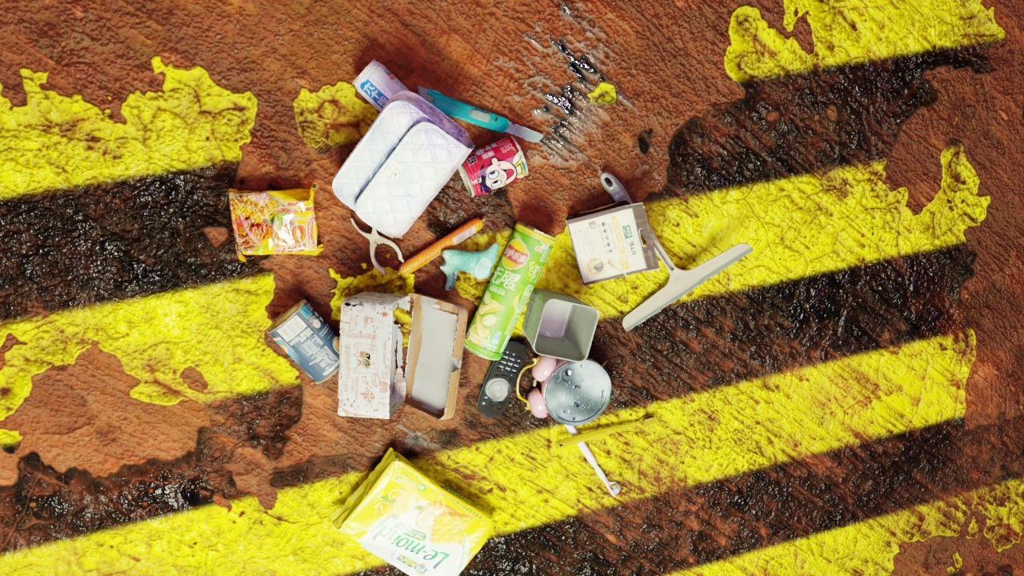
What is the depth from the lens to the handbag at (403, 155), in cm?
105.5
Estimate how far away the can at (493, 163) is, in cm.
111.8
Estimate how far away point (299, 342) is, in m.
1.077
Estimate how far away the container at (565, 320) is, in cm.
117.0
